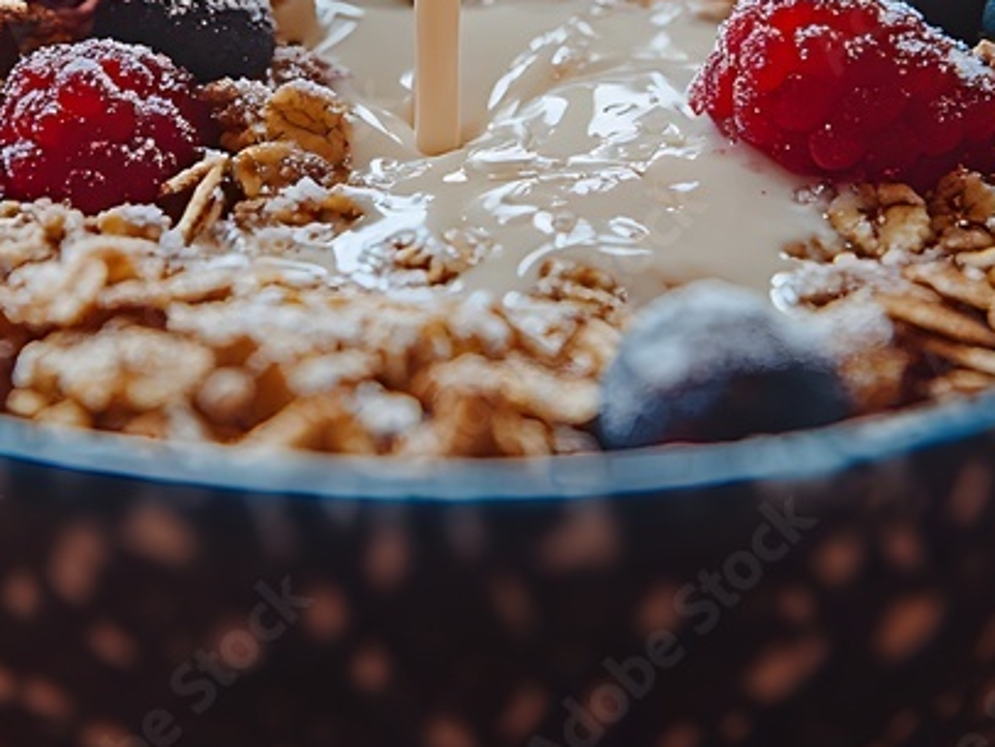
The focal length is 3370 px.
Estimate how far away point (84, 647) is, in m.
0.208
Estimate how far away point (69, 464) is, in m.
0.202
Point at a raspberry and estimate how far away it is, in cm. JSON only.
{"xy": [846, 82], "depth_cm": 27.3}
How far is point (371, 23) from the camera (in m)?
0.317
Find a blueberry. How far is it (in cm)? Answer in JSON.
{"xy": [716, 371], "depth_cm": 22.5}
